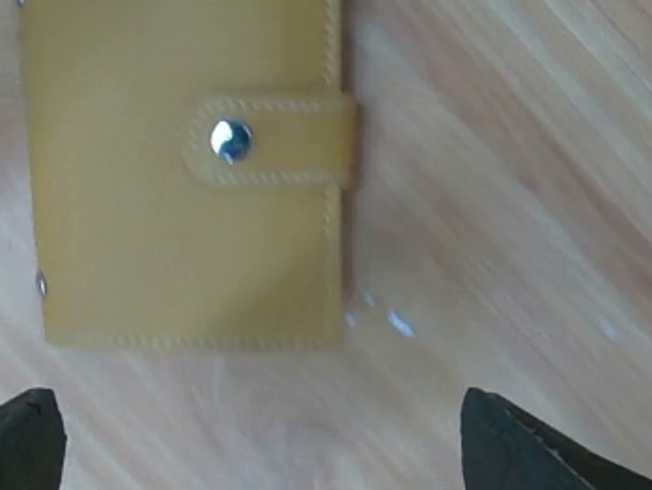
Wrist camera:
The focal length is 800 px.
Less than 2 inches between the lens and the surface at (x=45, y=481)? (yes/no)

No.

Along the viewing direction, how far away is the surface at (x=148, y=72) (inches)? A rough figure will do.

8 inches.

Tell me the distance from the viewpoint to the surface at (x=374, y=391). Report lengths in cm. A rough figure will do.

22 centimetres.

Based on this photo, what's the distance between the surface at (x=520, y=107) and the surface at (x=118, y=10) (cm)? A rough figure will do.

10 centimetres.

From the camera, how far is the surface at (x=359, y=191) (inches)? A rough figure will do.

8 inches.

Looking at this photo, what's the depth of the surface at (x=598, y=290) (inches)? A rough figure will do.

8 inches.

